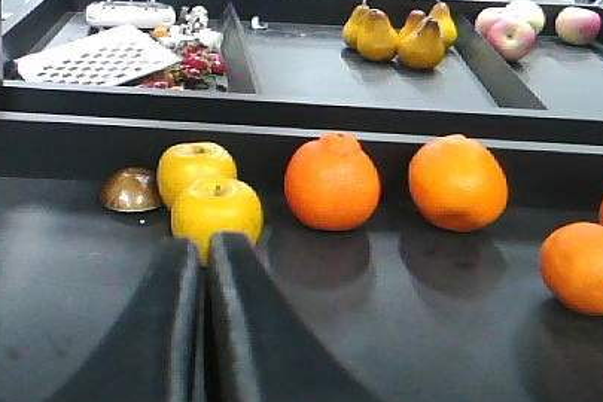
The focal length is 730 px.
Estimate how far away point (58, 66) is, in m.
1.152
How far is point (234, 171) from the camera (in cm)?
75.1
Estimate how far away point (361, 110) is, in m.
0.901
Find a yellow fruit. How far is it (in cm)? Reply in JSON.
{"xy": [212, 206], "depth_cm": 65.0}
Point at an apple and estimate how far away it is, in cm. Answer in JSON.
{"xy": [185, 161], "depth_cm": 73.5}
